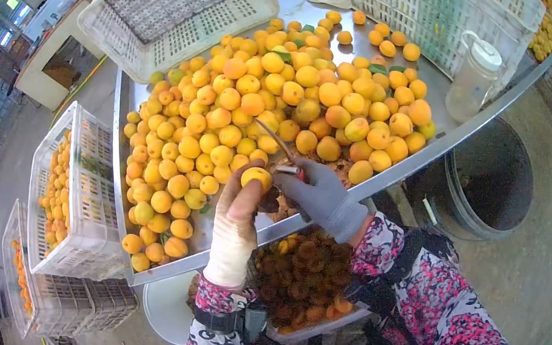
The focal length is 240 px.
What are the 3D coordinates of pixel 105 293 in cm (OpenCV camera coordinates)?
(-65.8, 49.0, 67.5)

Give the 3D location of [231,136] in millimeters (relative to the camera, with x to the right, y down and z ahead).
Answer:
(-85, -70, 455)

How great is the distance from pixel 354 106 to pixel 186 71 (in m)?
0.46

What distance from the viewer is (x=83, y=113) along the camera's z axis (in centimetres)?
58.3

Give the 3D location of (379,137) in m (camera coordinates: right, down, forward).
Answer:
(0.176, -0.058, 0.376)

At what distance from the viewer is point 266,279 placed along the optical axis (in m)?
0.57

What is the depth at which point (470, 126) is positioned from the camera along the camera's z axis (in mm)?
357

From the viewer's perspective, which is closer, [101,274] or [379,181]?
[379,181]

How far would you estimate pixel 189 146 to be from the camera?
462 mm

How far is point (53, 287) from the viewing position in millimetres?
467

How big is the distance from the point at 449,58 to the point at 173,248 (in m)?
0.75

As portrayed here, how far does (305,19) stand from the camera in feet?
2.03

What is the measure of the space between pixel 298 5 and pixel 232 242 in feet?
2.39

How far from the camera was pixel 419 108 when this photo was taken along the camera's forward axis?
0.37 metres

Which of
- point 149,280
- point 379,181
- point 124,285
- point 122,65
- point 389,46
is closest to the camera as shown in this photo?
point 379,181

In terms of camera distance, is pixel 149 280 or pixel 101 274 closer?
pixel 149 280

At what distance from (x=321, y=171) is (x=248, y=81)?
256mm

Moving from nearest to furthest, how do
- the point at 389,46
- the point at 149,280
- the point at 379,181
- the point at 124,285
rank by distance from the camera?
the point at 379,181 < the point at 149,280 < the point at 389,46 < the point at 124,285

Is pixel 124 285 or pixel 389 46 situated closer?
pixel 389 46

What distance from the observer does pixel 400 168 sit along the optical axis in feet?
1.21

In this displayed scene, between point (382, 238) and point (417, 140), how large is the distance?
23.8 cm

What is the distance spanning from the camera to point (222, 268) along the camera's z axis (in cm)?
28.6

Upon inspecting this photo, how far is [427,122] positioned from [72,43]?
3.26 m
